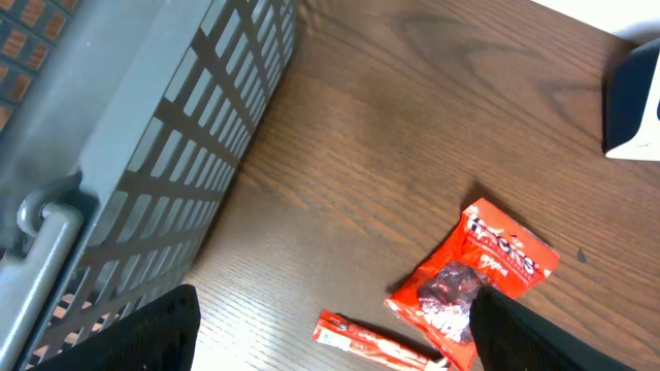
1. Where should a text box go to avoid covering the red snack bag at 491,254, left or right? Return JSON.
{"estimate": "left"}
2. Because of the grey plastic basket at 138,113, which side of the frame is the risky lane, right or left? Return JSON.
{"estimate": "left"}
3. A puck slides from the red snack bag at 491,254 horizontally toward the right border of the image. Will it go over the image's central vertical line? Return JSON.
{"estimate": "no"}
